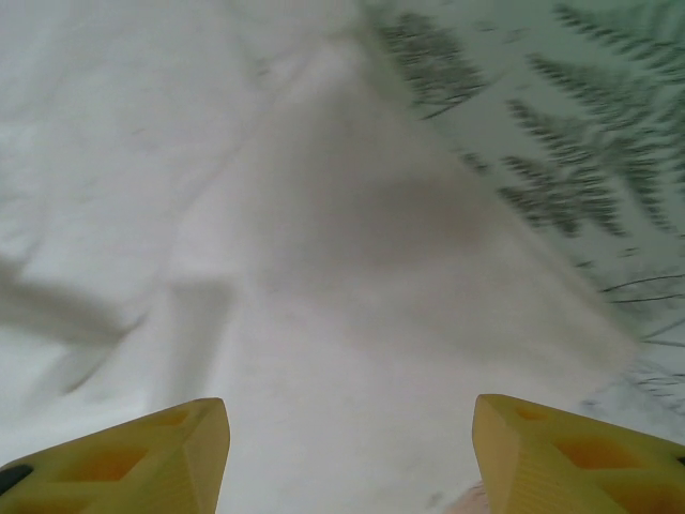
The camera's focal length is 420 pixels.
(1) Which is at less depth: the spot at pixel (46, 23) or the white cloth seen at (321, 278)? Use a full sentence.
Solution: Between the white cloth seen at (321, 278) and the spot at pixel (46, 23), the nearer to the camera turns out to be the white cloth seen at (321, 278).
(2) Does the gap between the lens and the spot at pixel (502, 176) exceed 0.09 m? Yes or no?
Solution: yes
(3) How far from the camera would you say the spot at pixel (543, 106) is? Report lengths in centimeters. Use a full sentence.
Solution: Along the camera's viewing axis, the spot at pixel (543, 106) is 14.9 cm out.
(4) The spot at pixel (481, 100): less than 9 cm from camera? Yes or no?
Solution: no
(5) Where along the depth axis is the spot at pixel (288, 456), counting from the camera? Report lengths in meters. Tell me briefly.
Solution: The depth of the spot at pixel (288, 456) is 0.167 m.
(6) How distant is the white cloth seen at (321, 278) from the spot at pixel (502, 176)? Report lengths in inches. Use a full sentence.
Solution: Measured in 3D, the distance from the spot at pixel (502, 176) to the white cloth seen at (321, 278) is 3.1 in.
